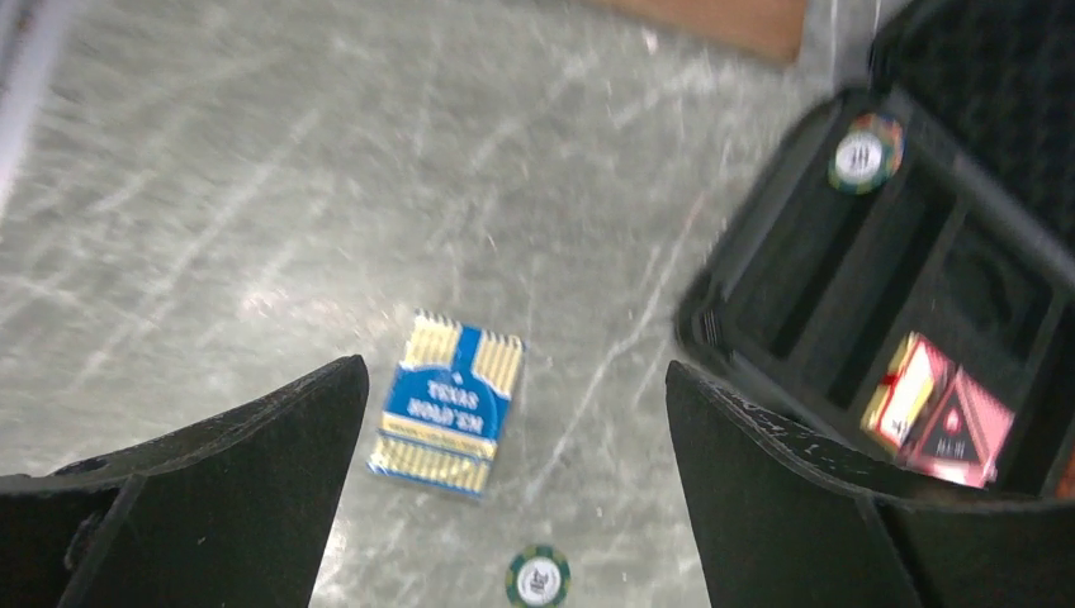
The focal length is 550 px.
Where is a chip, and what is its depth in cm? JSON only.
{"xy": [539, 573], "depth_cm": 32.8}
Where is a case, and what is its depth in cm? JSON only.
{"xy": [931, 256], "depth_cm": 35.5}
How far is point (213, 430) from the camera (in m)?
0.092
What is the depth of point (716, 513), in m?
0.107
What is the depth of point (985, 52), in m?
0.344
